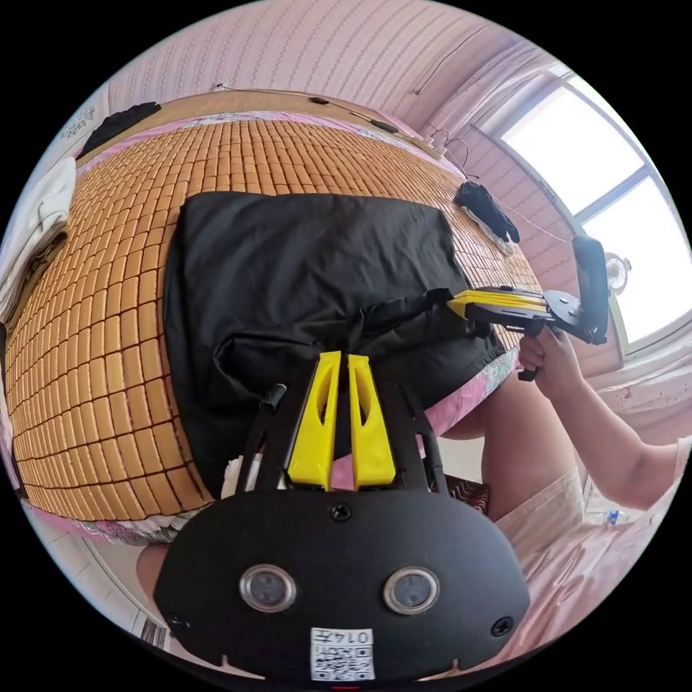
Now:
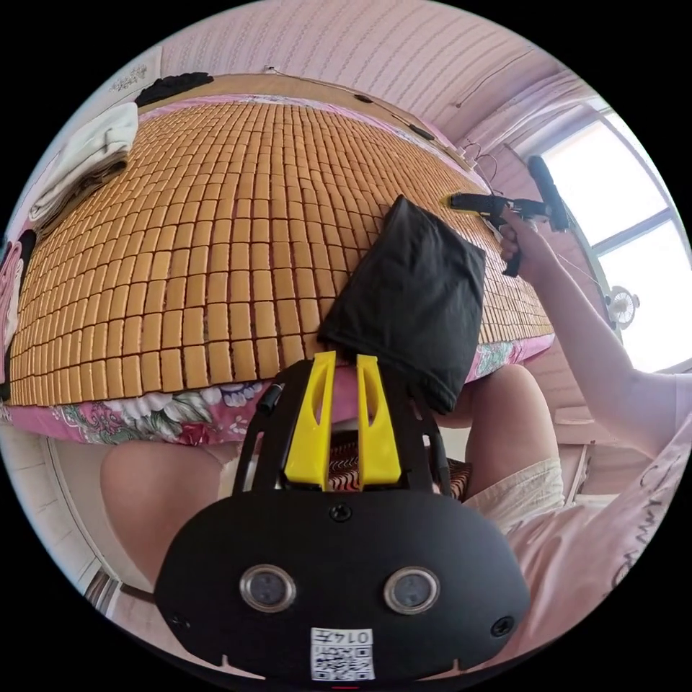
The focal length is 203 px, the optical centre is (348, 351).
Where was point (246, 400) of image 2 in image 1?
hidden
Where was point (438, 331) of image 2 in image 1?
[443, 376]
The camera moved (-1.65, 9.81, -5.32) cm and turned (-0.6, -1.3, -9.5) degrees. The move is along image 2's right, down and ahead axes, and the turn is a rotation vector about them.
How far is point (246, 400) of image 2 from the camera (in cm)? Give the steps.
Same point in image 1: hidden, so can't triangulate
Estimated depth ≈ 23.0 cm
